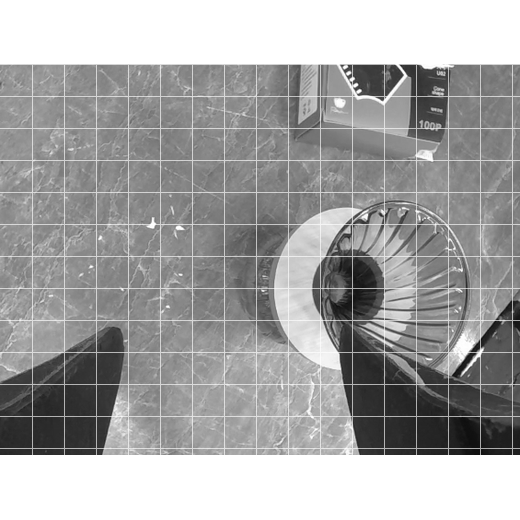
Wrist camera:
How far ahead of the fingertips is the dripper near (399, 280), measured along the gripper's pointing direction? 10.5 centimeters
